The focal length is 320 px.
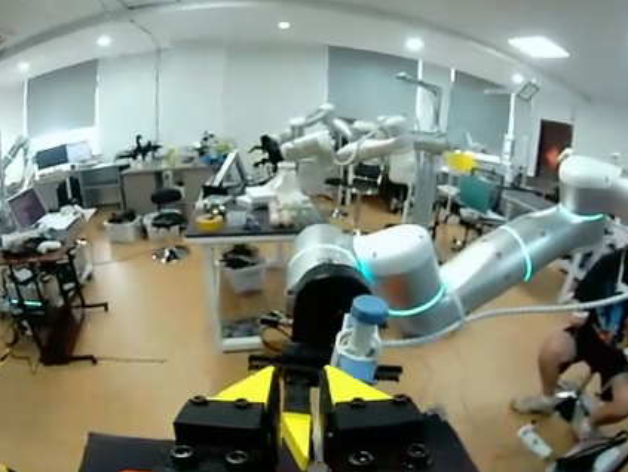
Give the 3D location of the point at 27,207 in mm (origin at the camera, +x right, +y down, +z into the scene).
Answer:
(-1691, -202, 1289)

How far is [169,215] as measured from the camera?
2.812m

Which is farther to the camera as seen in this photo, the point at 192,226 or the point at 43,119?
the point at 43,119

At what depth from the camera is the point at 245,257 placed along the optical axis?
2.292 meters

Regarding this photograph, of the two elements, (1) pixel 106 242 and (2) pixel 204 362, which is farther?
(1) pixel 106 242

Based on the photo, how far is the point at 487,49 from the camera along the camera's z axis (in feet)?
10.281

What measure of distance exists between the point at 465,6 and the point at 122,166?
4.365m

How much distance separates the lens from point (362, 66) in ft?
15.170

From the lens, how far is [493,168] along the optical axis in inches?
180.29

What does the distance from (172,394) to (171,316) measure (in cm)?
71.1

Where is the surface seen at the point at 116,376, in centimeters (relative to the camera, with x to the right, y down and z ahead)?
(-109.0, 77.2, 137.1)

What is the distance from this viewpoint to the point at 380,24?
10.171ft

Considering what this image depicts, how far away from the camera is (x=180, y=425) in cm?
7.1

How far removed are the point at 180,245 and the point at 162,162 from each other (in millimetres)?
1249

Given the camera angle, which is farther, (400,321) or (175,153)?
(175,153)

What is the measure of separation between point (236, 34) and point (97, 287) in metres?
3.718

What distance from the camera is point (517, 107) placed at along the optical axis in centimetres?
536.3

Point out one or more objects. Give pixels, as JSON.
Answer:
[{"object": "pipette", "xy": [360, 331]}]
